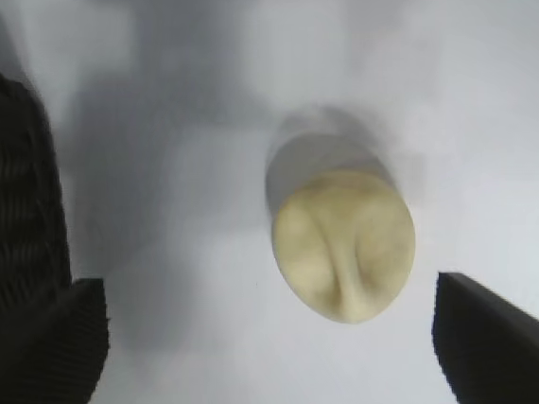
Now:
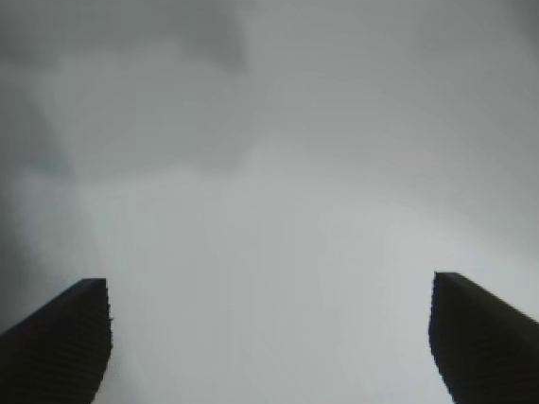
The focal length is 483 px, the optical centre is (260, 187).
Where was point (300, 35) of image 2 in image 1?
out of view
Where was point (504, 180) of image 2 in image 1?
out of view
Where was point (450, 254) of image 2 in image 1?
out of view
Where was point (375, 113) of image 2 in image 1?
out of view
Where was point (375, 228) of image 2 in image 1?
out of view
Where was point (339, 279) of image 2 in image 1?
out of view
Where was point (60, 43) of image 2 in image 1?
out of view
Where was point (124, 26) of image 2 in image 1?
out of view
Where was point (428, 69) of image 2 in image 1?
out of view
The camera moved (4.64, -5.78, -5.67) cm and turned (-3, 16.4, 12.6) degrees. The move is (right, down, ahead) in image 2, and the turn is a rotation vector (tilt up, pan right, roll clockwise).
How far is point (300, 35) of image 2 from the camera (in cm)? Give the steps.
Same point in image 1: out of view, so can't triangulate
Depth by eye ≈ 28.3 cm
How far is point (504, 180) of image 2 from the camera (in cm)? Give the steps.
Same point in image 1: out of view, so can't triangulate
Depth by eye ≈ 30.5 cm
